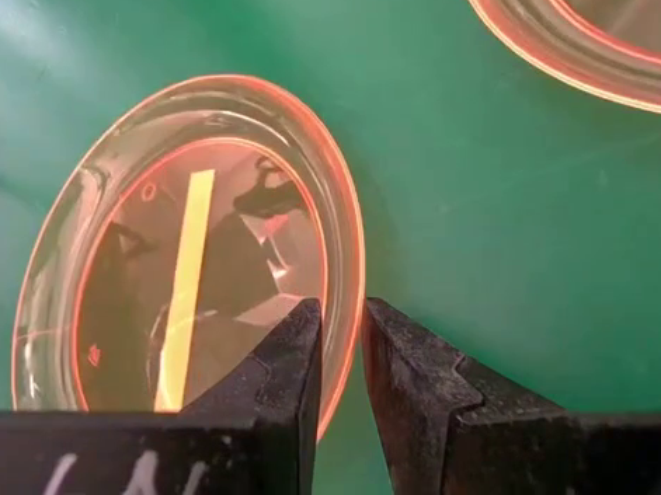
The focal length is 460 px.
Along where the gripper points, the separation between its tips and the small round plate at (x=201, y=233) is two inches.
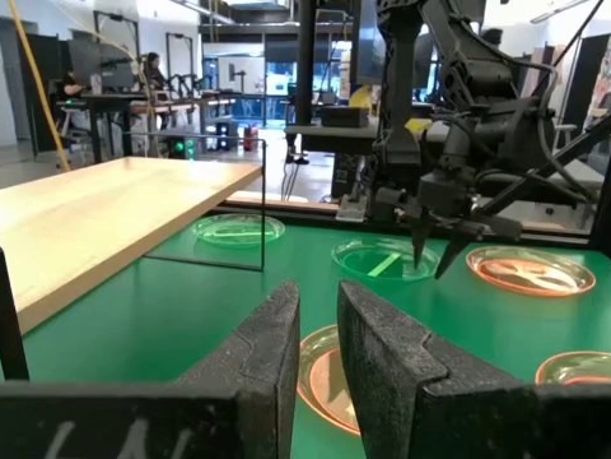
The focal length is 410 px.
Along where the gripper points, the separation between its tips and the amber plate at (x=583, y=367) is nine inches.
